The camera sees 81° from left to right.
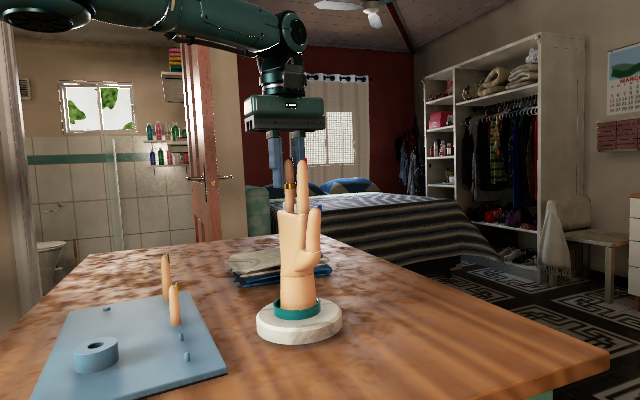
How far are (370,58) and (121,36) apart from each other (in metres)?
2.978

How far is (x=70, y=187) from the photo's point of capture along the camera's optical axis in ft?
12.850

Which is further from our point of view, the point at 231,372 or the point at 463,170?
the point at 463,170

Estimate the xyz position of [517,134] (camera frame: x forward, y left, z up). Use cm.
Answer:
(323.6, -170.0, 56.4)

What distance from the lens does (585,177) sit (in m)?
3.200

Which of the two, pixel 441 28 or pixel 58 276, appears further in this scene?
pixel 441 28

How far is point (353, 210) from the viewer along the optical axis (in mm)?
2903

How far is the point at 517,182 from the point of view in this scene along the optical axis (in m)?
3.271

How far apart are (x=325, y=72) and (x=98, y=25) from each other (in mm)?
2522

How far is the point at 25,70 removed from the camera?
3.719m

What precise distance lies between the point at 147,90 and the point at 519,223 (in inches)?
157.43

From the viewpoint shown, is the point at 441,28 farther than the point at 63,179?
Yes

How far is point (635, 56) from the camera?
279.0 cm

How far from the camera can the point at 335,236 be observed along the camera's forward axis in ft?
9.230

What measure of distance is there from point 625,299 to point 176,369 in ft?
10.835

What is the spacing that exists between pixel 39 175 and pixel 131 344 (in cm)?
421.3

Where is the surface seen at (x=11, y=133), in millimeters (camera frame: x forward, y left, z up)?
(1826, 1499, 323)

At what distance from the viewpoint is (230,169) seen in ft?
7.288

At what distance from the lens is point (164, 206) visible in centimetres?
425.4

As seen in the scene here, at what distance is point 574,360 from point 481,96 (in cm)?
355.0

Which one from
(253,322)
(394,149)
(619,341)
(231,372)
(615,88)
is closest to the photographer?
(231,372)

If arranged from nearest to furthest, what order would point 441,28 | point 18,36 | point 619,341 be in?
1. point 619,341
2. point 18,36
3. point 441,28

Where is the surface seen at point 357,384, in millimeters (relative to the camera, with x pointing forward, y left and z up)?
(417, -42, -205)
